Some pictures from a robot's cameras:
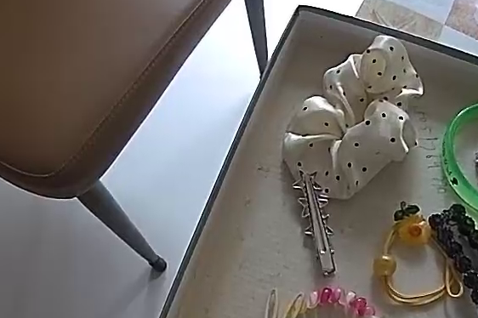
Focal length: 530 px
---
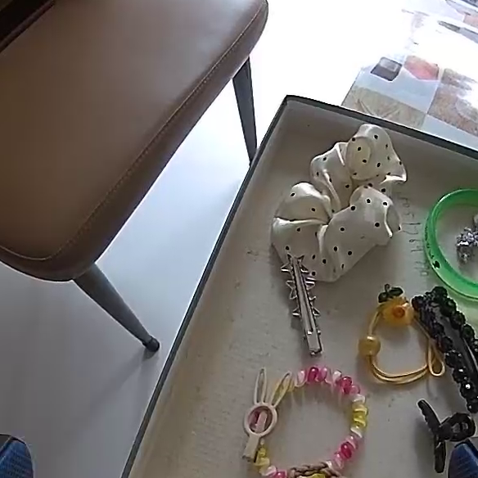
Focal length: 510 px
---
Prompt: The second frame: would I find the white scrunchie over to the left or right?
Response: Right

